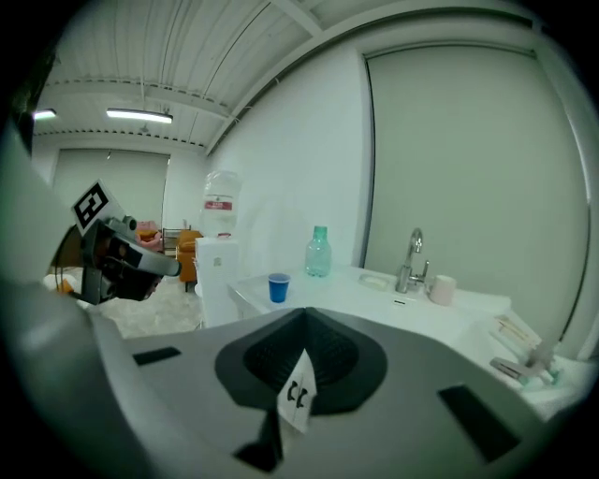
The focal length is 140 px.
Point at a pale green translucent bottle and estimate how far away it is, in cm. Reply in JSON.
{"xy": [319, 254], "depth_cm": 63.9}
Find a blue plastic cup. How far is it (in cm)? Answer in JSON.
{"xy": [277, 280], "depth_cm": 40.6}
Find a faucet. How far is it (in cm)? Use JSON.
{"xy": [406, 278], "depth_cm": 45.7}
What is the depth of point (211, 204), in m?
0.849
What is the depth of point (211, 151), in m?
2.895
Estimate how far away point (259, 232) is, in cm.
126.6
